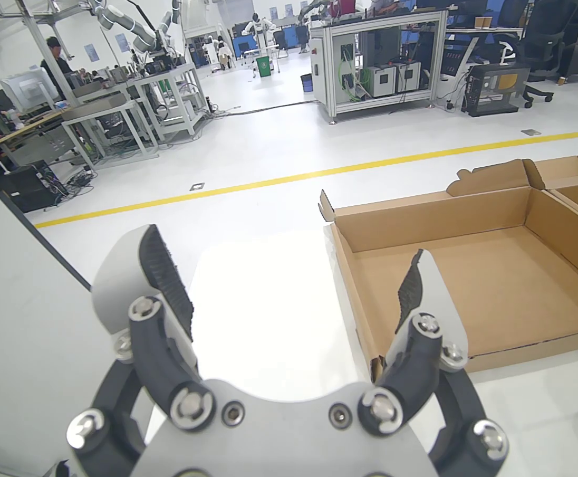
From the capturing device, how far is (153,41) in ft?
9.28

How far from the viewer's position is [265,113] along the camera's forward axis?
3.62 m

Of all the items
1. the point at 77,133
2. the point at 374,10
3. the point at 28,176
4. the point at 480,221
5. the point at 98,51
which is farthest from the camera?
the point at 98,51

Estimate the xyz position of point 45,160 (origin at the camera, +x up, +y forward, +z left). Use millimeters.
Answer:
(938, 2822, 2933)

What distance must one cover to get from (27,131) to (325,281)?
13.149ft

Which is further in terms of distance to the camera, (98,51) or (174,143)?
(98,51)

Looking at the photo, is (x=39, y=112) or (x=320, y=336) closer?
(x=320, y=336)

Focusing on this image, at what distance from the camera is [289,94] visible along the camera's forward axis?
412.3cm

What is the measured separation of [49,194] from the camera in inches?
99.69

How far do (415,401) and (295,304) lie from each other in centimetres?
30.9

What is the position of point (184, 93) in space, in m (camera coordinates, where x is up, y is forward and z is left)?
(2.002, 3.389, 1.448)

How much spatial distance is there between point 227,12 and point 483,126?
6.18m

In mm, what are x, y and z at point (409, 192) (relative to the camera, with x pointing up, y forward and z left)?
(313, 1703, -816)

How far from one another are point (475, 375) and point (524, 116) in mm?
3220

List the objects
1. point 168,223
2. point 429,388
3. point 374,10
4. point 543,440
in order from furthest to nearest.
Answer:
point 374,10 → point 168,223 → point 543,440 → point 429,388

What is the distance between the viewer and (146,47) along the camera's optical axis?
9.336 ft

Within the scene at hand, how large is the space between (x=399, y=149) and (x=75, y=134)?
3.83 metres

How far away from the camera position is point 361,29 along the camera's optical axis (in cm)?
241.7

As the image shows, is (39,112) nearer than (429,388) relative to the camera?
No

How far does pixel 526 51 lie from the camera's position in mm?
2344

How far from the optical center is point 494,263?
352mm

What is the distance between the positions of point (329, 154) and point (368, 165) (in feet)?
1.38

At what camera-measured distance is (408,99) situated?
2.84 m
